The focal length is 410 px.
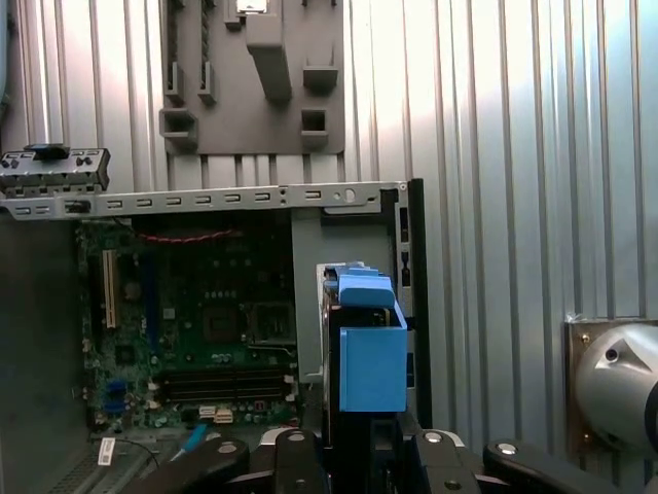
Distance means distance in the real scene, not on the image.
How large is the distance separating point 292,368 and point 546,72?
457 mm

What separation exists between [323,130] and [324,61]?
0.307ft

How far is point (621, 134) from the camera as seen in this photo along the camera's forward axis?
483 millimetres

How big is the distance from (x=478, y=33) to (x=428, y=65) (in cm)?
7.2

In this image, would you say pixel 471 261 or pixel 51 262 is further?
pixel 471 261

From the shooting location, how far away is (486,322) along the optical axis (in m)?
0.48

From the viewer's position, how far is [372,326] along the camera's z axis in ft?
0.40

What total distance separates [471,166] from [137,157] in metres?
0.39

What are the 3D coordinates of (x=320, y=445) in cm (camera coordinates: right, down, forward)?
(-0.2, 5.4, 11.3)

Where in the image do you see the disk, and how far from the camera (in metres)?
(365, 351), 0.119 metres

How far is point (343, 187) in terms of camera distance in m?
0.30

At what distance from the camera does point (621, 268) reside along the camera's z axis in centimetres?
48.6

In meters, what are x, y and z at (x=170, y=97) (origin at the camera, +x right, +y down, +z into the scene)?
(-0.175, -0.171, 0.445)

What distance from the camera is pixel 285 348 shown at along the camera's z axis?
45.5cm

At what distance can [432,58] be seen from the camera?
0.48 meters

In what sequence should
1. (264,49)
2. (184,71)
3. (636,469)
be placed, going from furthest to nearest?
(636,469) > (184,71) > (264,49)

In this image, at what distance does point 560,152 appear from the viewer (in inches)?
18.94

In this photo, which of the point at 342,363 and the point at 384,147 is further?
the point at 384,147
